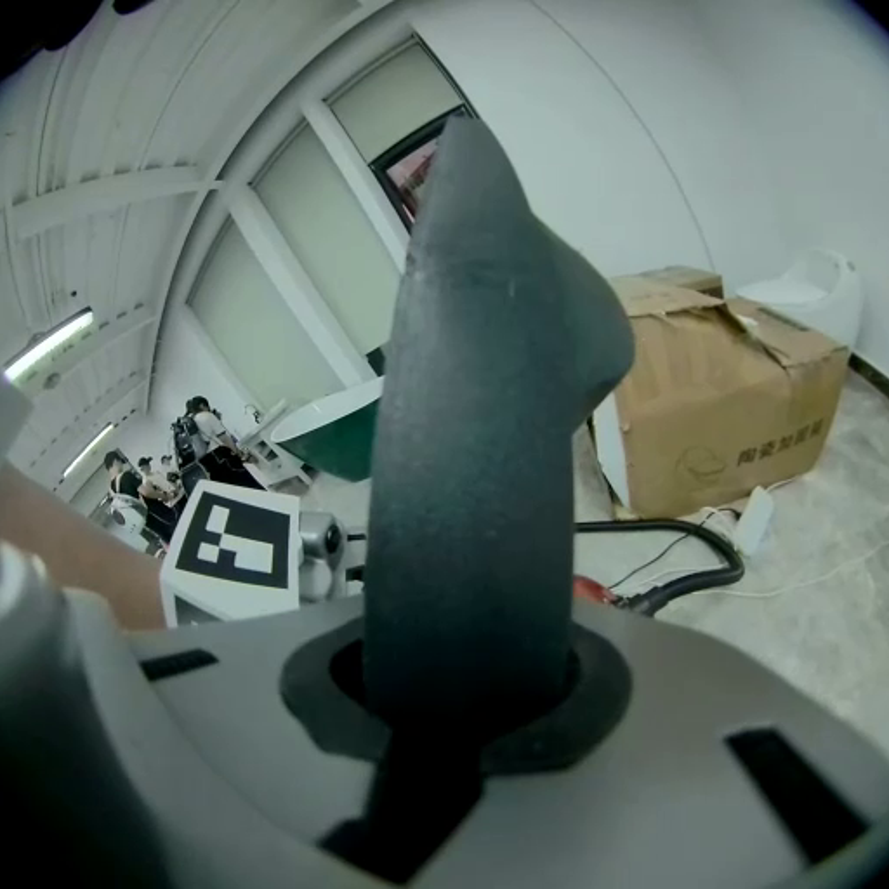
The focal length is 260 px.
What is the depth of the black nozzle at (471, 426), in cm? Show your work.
Actual size ~ 4.1 cm
Endpoints: (380, 407), (570, 447)
Size in the image = sqrt((570 - 380)**2 + (447 - 407)**2) = 194 px
Distance from the camera = focal length * actual size / size in the image = 260 * 4.1 / 194 = 5.5 cm
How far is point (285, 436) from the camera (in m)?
1.74
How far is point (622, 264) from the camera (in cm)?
112.3
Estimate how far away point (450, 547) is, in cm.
5.2
